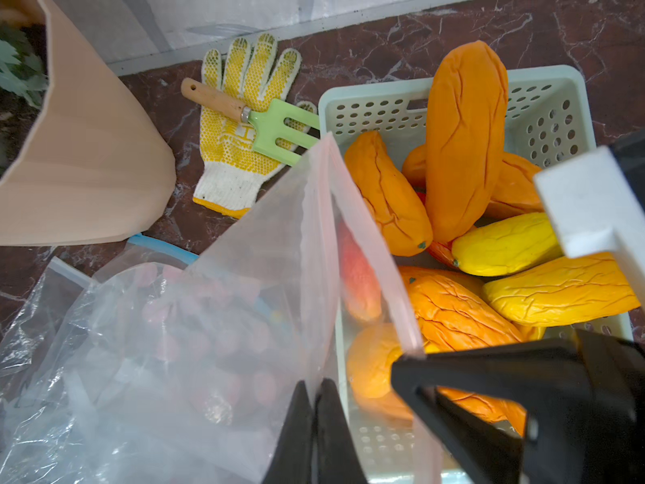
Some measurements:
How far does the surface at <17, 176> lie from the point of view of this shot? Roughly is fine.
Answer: About 16 cm
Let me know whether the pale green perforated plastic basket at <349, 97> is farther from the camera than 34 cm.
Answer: No
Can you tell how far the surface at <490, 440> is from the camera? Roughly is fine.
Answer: About 13 cm
